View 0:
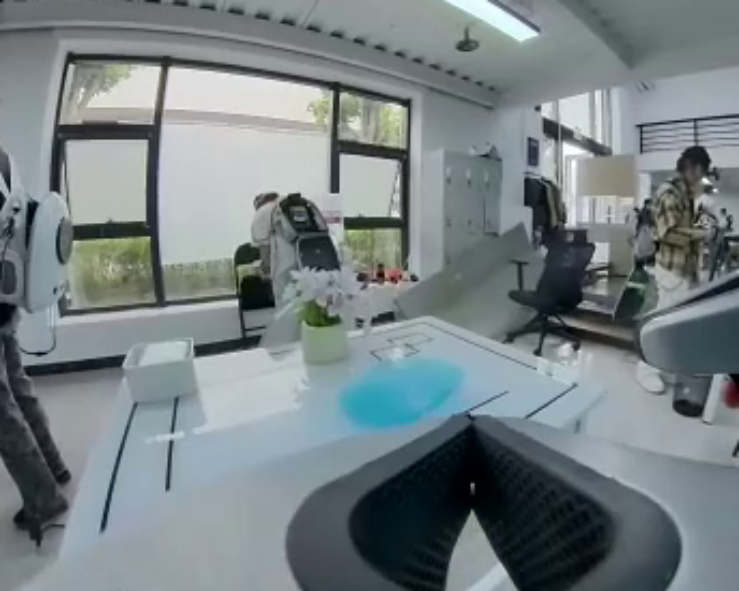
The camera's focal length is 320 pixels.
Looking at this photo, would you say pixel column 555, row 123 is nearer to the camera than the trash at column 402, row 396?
No
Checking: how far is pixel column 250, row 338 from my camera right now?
Approx. 3.01 m
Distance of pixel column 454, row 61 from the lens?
Approx. 2.93 m
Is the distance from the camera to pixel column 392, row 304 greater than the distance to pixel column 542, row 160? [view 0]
No
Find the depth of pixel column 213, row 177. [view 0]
Approx. 2.91 m
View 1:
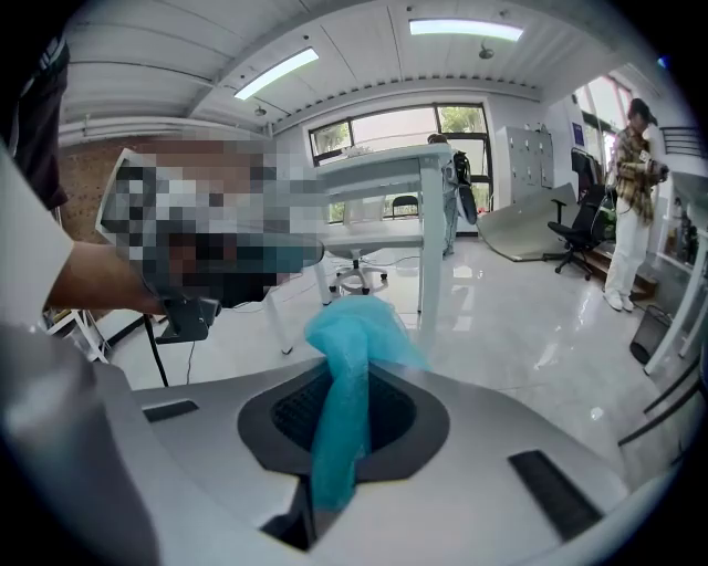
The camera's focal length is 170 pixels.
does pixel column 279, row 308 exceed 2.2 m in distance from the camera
No
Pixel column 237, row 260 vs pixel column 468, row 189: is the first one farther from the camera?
No
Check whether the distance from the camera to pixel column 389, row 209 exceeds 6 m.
No
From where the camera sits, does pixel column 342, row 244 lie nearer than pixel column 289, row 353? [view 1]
Yes
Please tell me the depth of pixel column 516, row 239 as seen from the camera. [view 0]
Approx. 3.56 m
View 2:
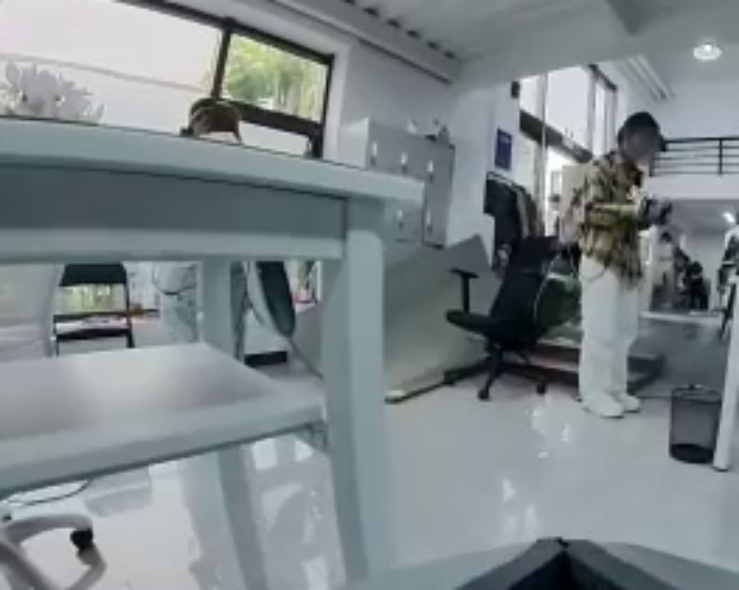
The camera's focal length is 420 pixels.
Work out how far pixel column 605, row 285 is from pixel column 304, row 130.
Approx. 2.85 m
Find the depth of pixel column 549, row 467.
Approx. 1.41 m
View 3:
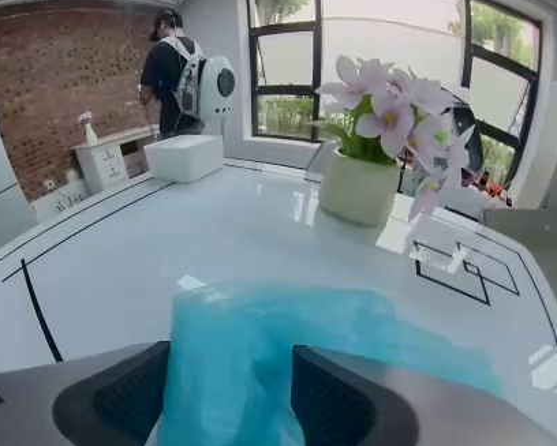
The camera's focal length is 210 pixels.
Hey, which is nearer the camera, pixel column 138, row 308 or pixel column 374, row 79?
Pixel column 138, row 308
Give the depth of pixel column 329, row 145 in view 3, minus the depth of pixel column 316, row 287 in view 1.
-1.15 m
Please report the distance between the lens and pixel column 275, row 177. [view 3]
Approx. 0.40 m
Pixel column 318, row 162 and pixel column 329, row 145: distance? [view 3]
Approx. 0.04 m
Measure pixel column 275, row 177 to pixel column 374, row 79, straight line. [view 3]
Approx. 0.24 m
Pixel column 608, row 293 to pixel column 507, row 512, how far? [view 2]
Approx. 1.27 m
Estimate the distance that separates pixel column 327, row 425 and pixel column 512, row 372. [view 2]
Approx. 2.52 m
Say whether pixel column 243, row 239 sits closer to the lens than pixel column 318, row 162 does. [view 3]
Yes
